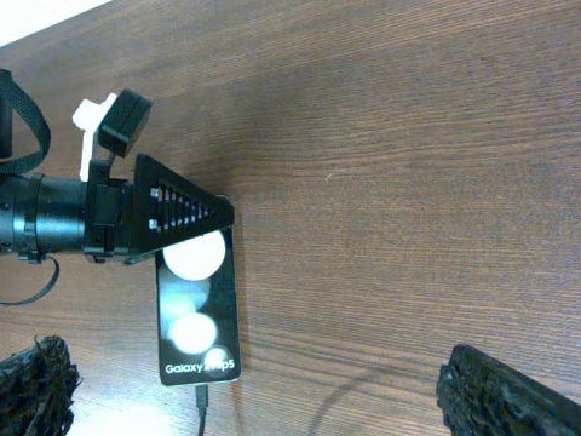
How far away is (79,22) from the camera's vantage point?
1.661ft

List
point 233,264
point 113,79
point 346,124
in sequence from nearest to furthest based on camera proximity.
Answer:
point 346,124
point 233,264
point 113,79

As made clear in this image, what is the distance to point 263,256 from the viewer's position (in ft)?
1.145

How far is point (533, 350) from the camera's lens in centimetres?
26.2

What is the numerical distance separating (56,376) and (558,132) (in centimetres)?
30.9

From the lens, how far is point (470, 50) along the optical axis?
0.983ft

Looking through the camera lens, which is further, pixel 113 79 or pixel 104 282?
pixel 113 79

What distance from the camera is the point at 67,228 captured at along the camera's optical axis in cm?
24.2

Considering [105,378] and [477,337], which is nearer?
[477,337]

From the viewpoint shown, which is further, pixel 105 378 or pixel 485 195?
pixel 105 378

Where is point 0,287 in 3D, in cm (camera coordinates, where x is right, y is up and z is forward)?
(-40.1, -9.6, 51.1)

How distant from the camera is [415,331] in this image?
29.1 centimetres

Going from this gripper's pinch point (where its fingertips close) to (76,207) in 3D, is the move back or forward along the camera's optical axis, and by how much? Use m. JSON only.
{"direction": "forward", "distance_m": 0.150}

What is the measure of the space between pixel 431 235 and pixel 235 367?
0.649 feet

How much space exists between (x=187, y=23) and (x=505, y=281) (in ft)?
1.289

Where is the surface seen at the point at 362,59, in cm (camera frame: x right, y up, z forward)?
(6.0, 13.2, 33.3)

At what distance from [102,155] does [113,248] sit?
0.081 meters

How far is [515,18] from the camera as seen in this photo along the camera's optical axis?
29.0 centimetres

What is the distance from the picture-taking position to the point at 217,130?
15.26 inches

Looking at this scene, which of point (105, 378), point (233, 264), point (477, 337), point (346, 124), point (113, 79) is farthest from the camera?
point (113, 79)

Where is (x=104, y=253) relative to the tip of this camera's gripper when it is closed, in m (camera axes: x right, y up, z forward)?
(-0.114, 0.011, 0.152)

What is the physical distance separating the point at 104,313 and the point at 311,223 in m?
0.260

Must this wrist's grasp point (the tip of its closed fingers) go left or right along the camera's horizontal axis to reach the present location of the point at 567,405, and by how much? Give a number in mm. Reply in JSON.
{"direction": "right", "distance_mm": 52}

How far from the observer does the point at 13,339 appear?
48.4 centimetres

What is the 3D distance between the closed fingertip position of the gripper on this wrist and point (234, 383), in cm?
27.9

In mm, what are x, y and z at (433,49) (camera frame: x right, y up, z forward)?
(110, 131, 311)

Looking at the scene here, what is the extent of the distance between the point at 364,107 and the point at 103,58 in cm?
34.9
